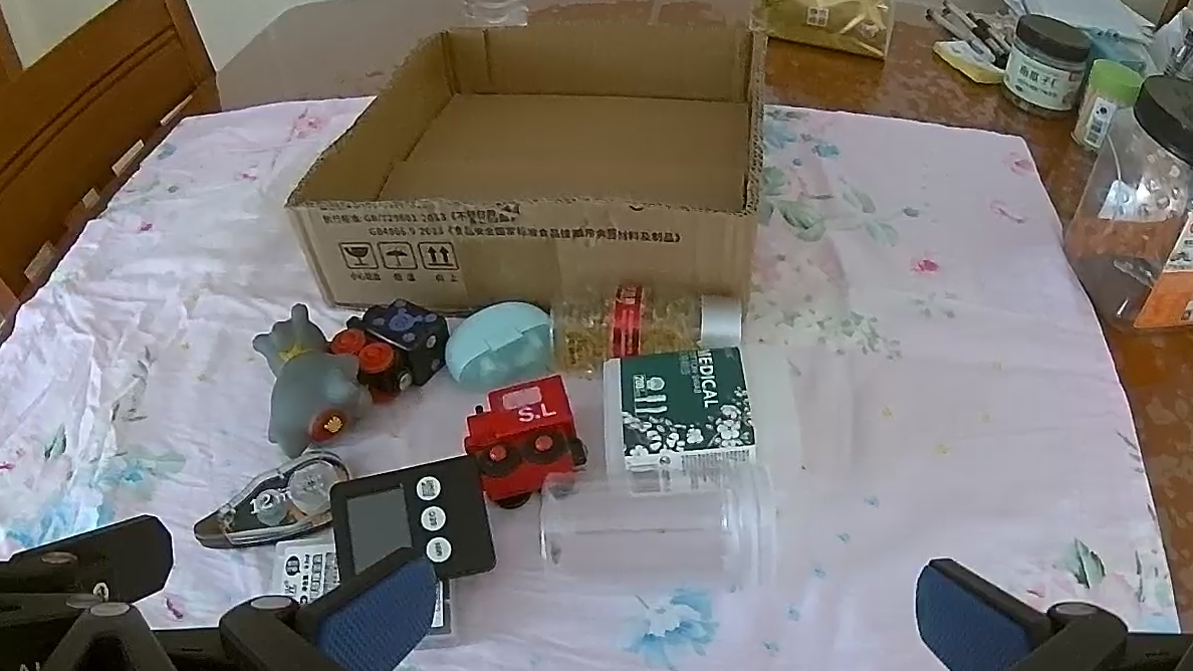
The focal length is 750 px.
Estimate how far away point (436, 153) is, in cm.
49.6
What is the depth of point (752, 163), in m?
0.380
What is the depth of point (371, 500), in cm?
30.2
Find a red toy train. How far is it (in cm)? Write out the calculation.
Position in the image: (521, 439)
Endpoints: (474, 459), (574, 426)
Apparent size = √((574 - 474)² + (459 - 426)²) = 105 px
Physical size ≈ 4.7 cm
Depth = focal length · physical size / apparent size = 750 · 4.7 / 105 = 33.6 cm
